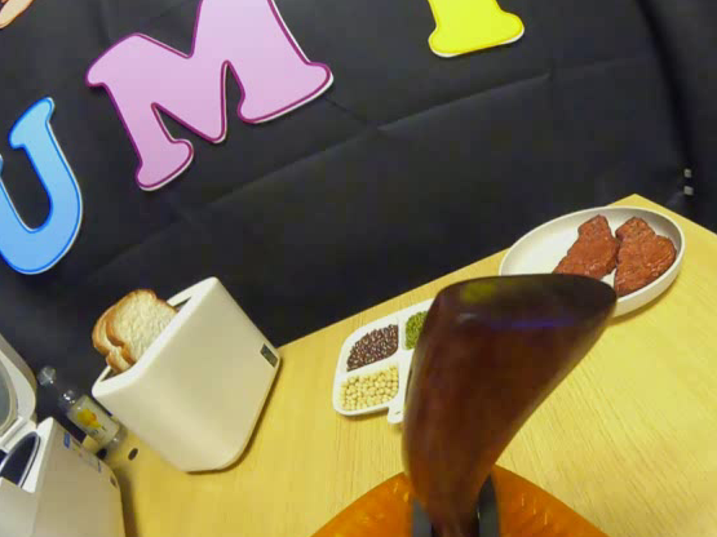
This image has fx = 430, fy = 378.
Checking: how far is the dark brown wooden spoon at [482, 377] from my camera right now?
~6.7 centimetres
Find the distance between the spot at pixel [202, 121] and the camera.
~59.0 centimetres
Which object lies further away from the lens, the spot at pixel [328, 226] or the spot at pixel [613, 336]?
the spot at pixel [328, 226]
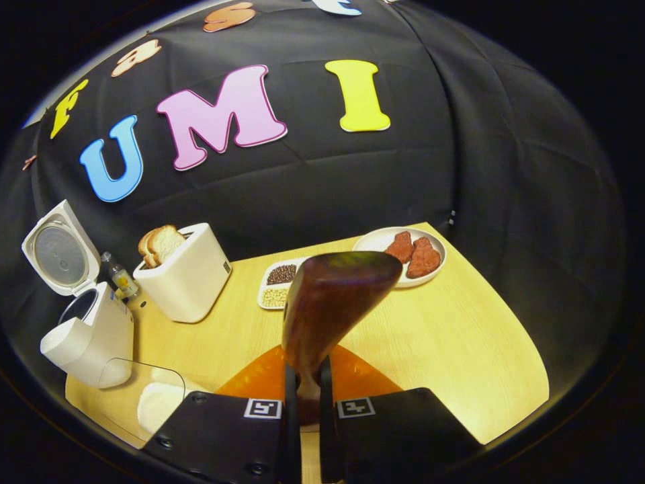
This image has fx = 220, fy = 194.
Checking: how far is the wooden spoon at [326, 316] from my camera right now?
~7.3 centimetres
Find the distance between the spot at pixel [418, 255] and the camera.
~42.1 centimetres
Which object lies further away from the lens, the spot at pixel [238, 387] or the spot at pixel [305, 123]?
the spot at pixel [305, 123]
